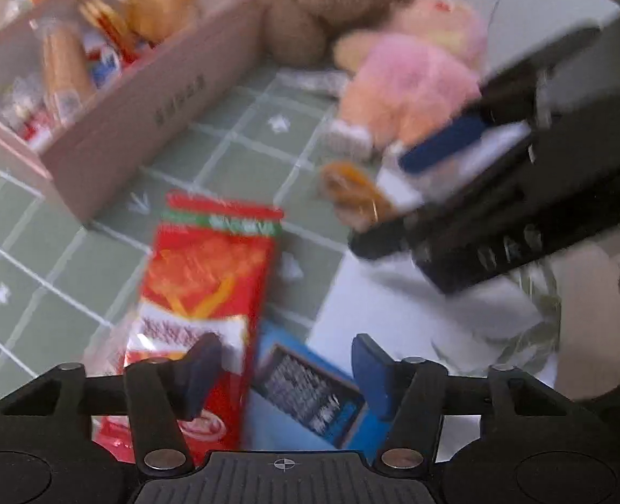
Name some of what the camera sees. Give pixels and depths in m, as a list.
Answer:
- long red packet (206, 298): 0.172 m
- blue packet (309, 400): 0.168 m

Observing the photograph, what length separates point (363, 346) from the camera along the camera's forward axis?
0.128 metres

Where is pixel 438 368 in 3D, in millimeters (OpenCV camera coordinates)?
(33, 30, 97)

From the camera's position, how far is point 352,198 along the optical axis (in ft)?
0.737

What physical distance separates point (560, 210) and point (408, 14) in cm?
22.0

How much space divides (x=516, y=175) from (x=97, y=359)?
19.9 cm

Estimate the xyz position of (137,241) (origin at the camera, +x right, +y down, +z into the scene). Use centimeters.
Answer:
(-9.8, -0.6, 21.4)

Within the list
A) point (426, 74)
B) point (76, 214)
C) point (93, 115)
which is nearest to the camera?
point (93, 115)

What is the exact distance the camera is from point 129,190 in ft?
0.757

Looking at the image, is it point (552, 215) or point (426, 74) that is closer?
point (552, 215)

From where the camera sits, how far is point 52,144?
166 mm

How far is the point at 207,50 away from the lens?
235 mm

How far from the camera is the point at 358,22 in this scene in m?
0.255

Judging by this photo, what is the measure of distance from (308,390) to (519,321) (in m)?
0.124

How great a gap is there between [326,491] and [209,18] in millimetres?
258

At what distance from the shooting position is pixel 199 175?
9.41 inches

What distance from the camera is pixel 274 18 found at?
26.2 centimetres

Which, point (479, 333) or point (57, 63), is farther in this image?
point (57, 63)
